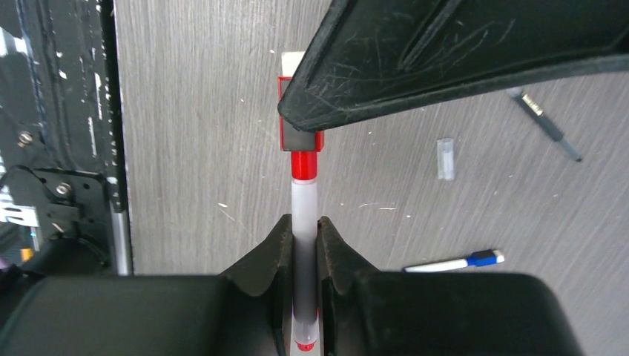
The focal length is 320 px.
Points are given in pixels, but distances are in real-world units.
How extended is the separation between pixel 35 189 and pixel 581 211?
0.562 m

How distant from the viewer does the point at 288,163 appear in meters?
0.313

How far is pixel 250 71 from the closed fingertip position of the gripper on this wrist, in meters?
0.176

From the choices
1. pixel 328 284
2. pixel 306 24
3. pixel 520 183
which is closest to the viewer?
pixel 328 284

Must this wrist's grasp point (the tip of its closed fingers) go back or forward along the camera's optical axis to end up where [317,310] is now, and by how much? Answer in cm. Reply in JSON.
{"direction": "back", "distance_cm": 3.0}

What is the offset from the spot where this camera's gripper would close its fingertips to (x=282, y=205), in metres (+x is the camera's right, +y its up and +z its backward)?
(-0.026, -0.007, -0.185)

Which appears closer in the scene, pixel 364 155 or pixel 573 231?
pixel 364 155

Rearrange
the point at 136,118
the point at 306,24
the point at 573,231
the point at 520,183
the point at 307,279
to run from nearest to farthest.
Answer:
the point at 307,279 → the point at 306,24 → the point at 136,118 → the point at 520,183 → the point at 573,231

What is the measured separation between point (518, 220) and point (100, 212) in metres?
0.441

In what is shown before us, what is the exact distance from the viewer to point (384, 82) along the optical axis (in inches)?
3.34

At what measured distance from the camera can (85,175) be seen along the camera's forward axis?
0.310 metres

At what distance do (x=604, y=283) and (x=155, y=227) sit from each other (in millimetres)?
533

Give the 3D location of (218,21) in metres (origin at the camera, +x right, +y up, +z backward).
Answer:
(-0.074, 0.130, -0.257)

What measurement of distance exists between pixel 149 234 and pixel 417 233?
294 mm

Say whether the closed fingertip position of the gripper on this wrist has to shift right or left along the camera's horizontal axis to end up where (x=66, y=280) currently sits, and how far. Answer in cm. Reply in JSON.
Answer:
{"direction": "left", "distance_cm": 2.3}

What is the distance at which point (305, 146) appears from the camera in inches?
3.96

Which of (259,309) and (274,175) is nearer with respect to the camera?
(259,309)

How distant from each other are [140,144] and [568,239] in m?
0.468

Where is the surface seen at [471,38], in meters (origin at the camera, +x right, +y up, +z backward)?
(0.038, 0.034, -0.075)

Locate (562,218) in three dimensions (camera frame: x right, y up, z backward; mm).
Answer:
(275, -40, -346)

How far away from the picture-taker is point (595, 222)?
1.145ft

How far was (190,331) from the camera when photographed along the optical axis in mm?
32

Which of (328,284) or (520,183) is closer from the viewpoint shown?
(328,284)

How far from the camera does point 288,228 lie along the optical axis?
0.123 meters

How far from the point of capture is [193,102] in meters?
0.286

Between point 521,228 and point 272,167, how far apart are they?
28.0 centimetres

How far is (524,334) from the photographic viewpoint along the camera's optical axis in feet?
0.099
